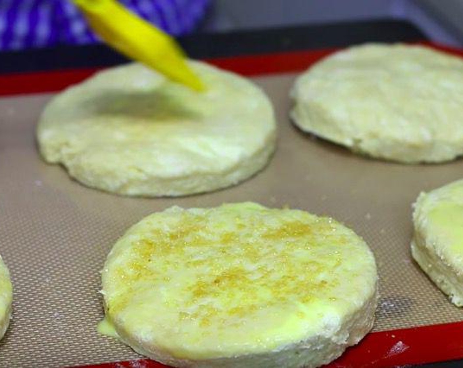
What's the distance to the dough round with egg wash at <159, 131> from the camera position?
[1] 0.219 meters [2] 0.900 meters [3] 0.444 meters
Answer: [3]
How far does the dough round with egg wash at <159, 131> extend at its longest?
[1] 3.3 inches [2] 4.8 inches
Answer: [1]
